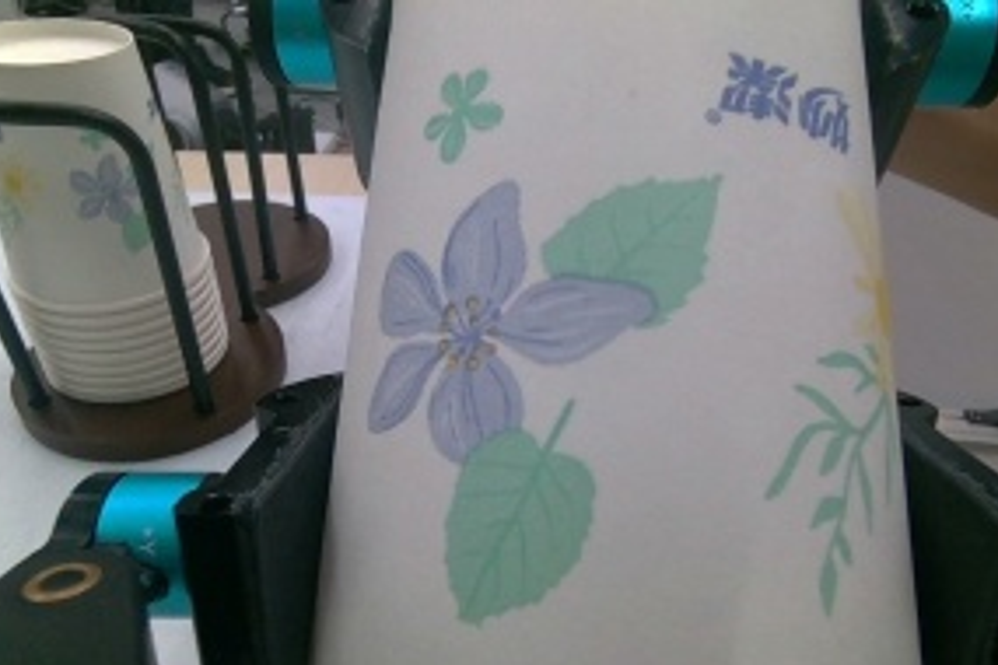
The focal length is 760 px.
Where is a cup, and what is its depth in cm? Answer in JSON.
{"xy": [618, 435], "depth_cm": 6.8}
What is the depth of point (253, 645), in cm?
7.6
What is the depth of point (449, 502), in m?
0.07
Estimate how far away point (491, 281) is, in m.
0.07
